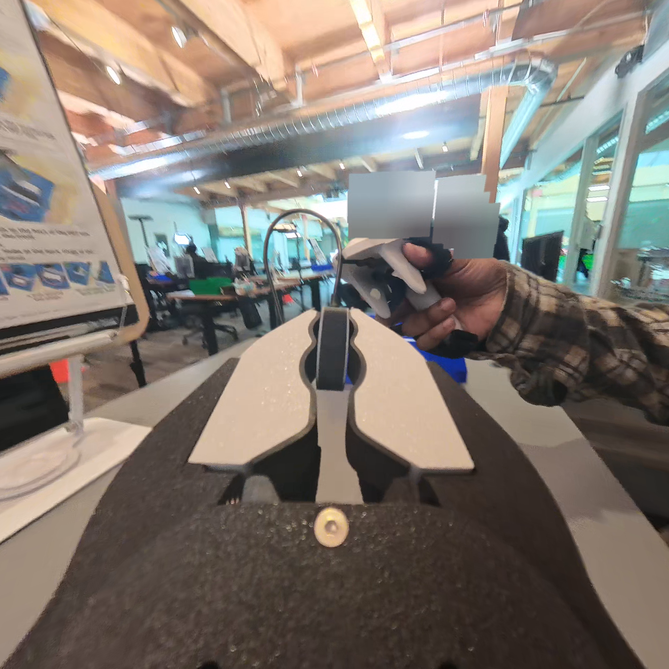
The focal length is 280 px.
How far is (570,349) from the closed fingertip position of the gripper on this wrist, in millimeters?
251

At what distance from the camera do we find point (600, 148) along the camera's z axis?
3.770 meters

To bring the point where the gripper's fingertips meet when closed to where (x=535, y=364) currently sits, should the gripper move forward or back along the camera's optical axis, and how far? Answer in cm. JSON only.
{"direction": "forward", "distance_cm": 13.0}

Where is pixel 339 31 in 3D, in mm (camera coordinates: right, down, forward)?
(59, -3332, 3090)

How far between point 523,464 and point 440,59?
4448 millimetres

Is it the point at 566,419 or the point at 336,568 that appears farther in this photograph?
the point at 566,419

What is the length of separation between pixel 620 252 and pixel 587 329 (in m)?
4.274

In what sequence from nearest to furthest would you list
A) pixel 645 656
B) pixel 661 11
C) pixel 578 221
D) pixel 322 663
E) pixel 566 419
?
pixel 322 663 → pixel 645 656 → pixel 566 419 → pixel 661 11 → pixel 578 221

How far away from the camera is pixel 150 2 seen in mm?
2707

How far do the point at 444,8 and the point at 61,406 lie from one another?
4.548 meters

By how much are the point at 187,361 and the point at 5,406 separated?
6.929ft

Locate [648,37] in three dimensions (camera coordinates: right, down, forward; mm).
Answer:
(2910, -2749, 2597)

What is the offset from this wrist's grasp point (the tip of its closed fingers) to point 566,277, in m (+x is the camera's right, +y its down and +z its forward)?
(3.435, -0.834, 4.013)

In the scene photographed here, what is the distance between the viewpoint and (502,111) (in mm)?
3172

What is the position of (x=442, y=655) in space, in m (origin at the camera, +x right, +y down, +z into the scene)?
(0.014, 0.043, 0.037)

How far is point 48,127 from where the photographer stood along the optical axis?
349mm

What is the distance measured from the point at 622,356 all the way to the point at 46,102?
707 mm

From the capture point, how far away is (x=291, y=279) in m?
3.508

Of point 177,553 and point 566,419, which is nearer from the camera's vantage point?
point 177,553

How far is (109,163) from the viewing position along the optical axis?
4.959m

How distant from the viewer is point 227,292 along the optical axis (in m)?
2.405

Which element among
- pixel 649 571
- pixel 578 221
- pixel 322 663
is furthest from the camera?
pixel 578 221

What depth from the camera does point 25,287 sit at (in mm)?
308

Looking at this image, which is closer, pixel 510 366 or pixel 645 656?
pixel 645 656

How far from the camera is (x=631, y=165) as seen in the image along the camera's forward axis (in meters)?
2.926

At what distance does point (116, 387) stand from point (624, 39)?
569.6 cm

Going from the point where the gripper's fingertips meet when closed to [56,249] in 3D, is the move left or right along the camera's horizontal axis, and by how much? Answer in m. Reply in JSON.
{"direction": "left", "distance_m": 0.335}
